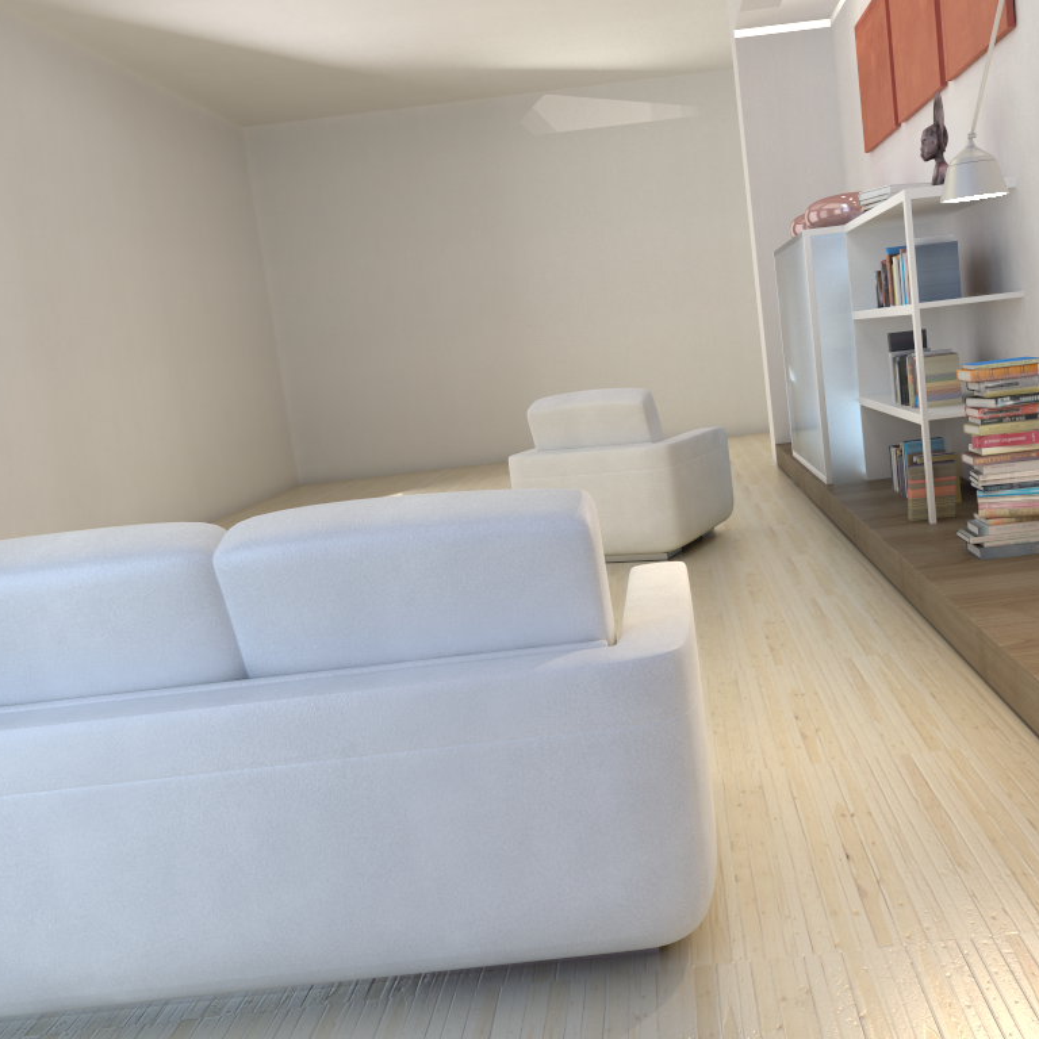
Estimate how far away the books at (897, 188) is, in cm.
609.3
